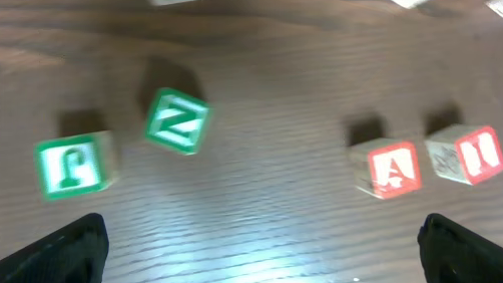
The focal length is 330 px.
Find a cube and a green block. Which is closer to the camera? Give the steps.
Cube: at (463, 147), depth ≈ 20.9 cm
Green block: at (178, 112), depth ≈ 17.5 cm
Compare the depths: 17.5 < 20.9
Closer: green block
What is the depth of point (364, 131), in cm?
22.9
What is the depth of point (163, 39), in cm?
20.2
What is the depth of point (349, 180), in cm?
22.7
